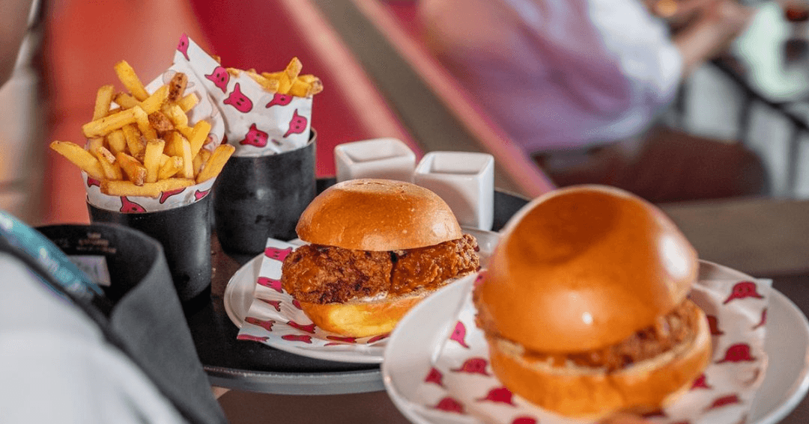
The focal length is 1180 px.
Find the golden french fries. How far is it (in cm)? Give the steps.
Location: (144, 140)
Opposite edges: (53, 141), (233, 148)
Apparent span = sqrt((233 - 53)^2 + (148 - 141)^2) = 180 px
Actual span: about 11.3 cm
Depth = focal length * actual span / apparent span = 1180 * 11.3 / 180 = 74.1 cm
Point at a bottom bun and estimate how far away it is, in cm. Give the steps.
Location: (600, 383)
Opposite edges: (503, 384), (707, 365)
Apparent span = sqrt((707 - 503)^2 + (384 - 365)^2) = 205 px
Actual span: about 9.9 cm
Depth = focal length * actual span / apparent span = 1180 * 9.9 / 205 = 57.0 cm
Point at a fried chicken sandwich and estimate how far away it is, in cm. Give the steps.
Location: (593, 305)
Opposite edges: (528, 203), (659, 407)
Apparent span = sqrt((659 - 528)^2 + (407 - 203)^2) = 242 px
Actual span: about 11.7 cm
Depth = focal length * actual span / apparent span = 1180 * 11.7 / 242 = 57.0 cm
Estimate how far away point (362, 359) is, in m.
0.670
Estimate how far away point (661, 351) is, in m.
0.571
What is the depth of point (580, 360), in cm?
56.9
